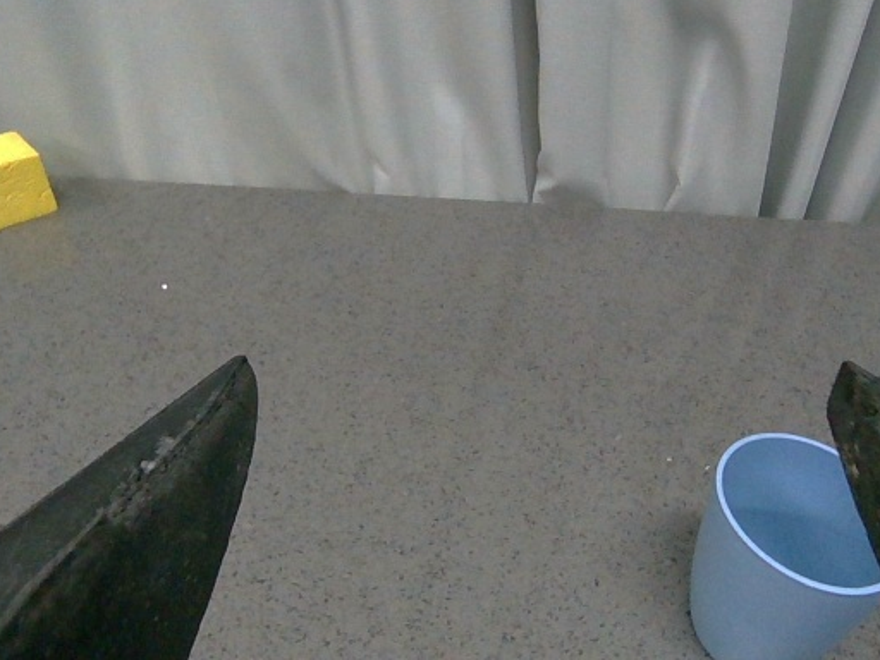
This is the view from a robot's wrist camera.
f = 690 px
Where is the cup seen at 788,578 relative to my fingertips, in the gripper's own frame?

Right by 11.0 cm, down by 17.2 cm, forward by 8.6 cm

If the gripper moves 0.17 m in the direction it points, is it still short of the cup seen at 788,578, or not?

No

